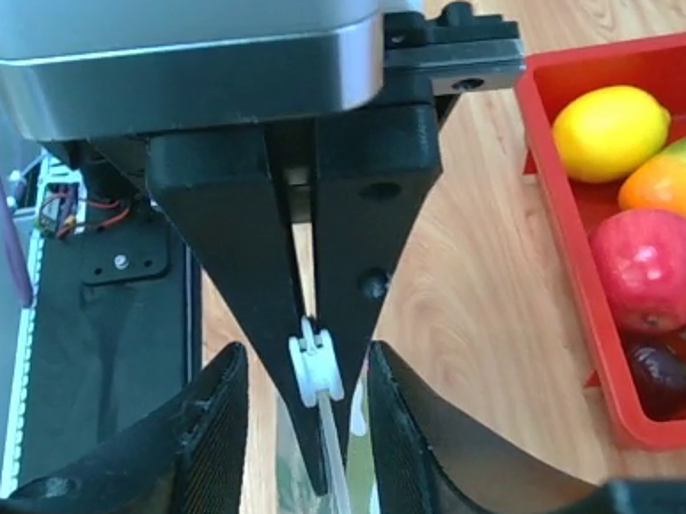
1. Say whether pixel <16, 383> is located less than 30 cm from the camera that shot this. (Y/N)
N
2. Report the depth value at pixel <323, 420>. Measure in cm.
The depth is 17.4 cm.
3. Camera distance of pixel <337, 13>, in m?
It's about 0.068 m away.
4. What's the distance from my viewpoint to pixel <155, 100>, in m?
Roughly 0.074 m.
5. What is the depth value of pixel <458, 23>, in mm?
It's about 129 mm away.
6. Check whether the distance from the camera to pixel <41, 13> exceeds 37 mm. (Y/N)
Y
